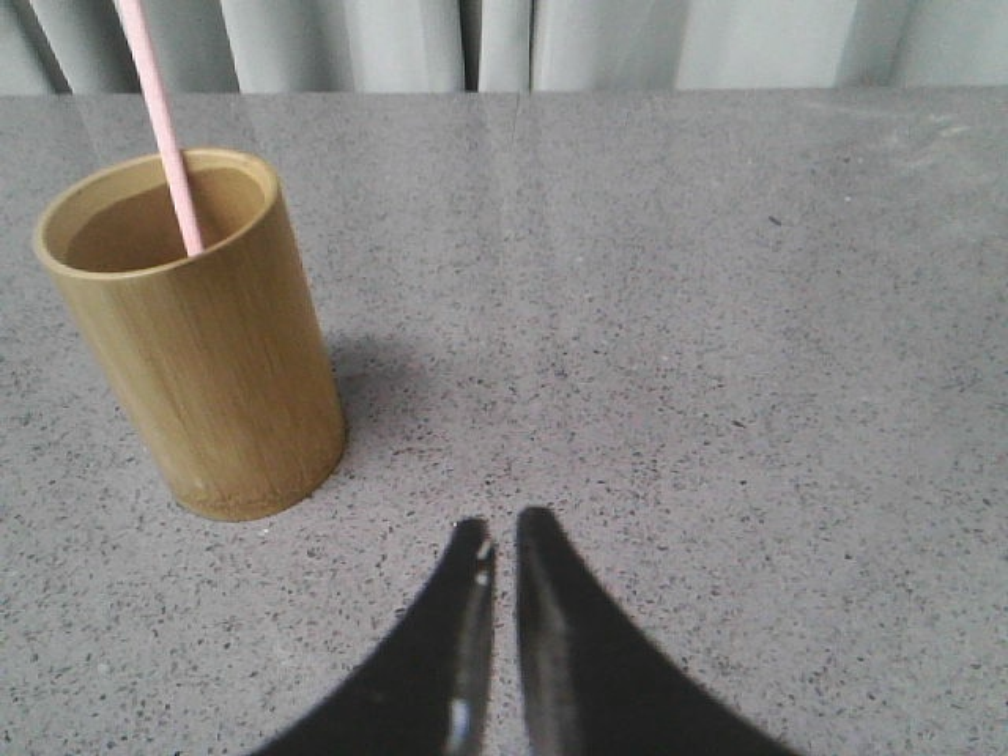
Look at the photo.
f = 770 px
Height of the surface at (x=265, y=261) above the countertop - 12 centimeters.
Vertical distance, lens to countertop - 26 centimeters.
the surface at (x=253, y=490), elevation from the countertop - 2 centimeters.
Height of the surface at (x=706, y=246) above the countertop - 0 centimeters.
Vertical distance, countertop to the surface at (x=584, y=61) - 2 centimeters.
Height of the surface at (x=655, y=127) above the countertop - 0 centimeters.
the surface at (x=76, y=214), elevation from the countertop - 12 centimeters.
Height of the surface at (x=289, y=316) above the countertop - 9 centimeters.
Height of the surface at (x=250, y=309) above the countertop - 10 centimeters.
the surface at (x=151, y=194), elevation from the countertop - 11 centimeters.
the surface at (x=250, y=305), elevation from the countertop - 10 centimeters.
